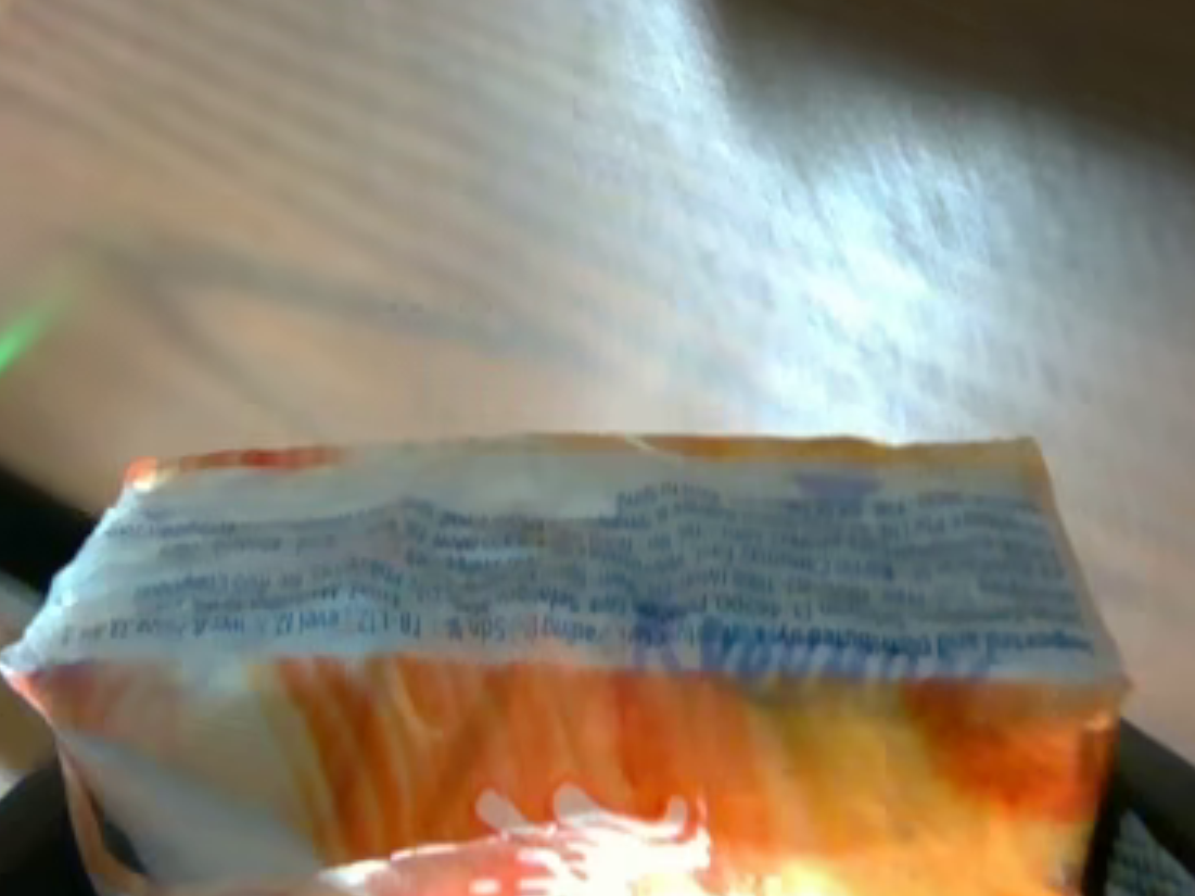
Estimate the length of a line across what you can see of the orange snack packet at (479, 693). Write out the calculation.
True span: about 6.6 cm
Opposite edges: (27, 696), (1121, 690)
Span in pixels = sqrt((1121 - 27)^2 + (696 - 690)^2) = 1094 px
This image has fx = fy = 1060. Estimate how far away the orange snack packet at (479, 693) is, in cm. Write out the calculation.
Depth = focal length * true span / span in pixels = 1060 * 6.6 / 1094 = 6.4 cm
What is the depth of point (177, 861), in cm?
7.0
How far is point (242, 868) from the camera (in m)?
0.069
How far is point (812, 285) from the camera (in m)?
0.132
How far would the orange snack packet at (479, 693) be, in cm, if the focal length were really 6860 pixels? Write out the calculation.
Depth = focal length * true span / span in pixels = 6860 * 6.6 / 1094 = 41.4 cm
